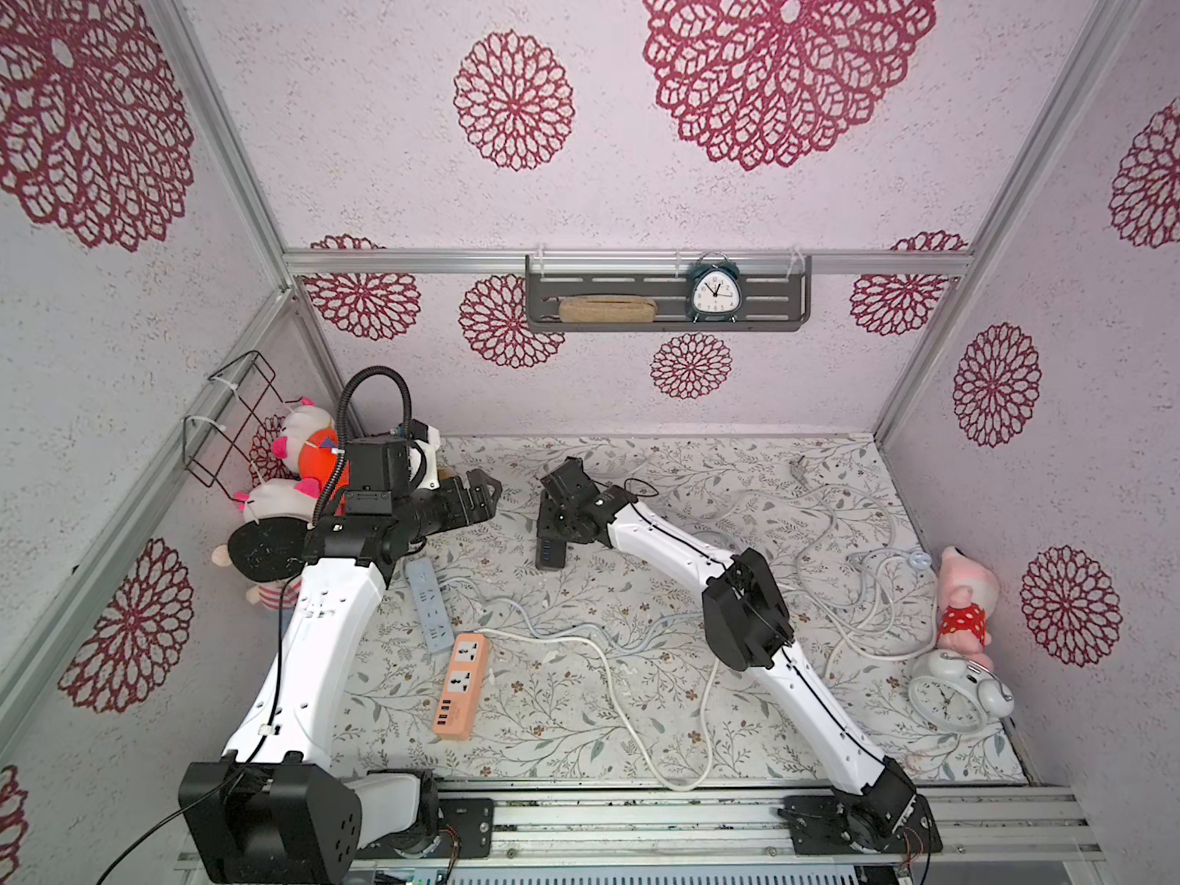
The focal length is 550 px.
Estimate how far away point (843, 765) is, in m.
0.656
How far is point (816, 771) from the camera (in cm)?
80.6
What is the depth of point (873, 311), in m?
1.052
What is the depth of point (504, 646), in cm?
93.0
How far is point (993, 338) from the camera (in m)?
0.941
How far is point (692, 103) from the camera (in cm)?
78.6
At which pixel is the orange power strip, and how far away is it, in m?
(456, 709), 0.831 m
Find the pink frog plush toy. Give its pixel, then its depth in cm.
(968, 588), 88.8 cm
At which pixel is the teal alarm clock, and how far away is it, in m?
(715, 290), 0.915 m
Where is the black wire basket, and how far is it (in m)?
(242, 404), 0.812 m
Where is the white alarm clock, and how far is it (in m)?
(951, 693), 0.787 m
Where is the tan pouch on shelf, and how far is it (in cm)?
(576, 308), 90.1 cm
